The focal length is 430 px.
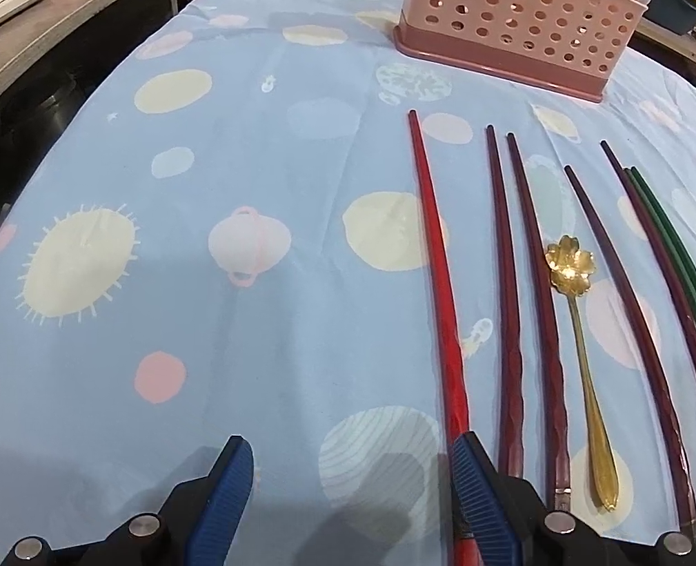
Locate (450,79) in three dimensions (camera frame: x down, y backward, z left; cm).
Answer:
(-14.6, -27.0, -7.1)

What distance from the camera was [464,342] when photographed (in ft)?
0.51

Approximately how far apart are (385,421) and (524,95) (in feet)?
0.85

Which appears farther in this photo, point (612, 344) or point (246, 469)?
point (612, 344)

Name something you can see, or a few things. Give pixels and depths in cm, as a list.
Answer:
- gold flower-bowl spoon [580, 323]: 16.6 cm

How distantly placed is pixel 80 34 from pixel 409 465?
59.2 cm

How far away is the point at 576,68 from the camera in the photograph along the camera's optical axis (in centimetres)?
27.8

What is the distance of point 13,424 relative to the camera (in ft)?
0.40

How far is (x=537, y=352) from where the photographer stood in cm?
15.6

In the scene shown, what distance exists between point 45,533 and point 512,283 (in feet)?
0.69

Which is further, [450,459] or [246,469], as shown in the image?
[450,459]

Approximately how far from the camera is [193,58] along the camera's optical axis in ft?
0.87

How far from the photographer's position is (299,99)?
23.8 cm

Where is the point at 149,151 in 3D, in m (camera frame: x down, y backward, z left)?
(-0.074, -0.208, 0.108)

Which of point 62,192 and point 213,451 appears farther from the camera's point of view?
point 62,192

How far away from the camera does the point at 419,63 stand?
27.9 cm

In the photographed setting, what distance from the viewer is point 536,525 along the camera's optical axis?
0.228 feet

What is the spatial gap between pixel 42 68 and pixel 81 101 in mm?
88
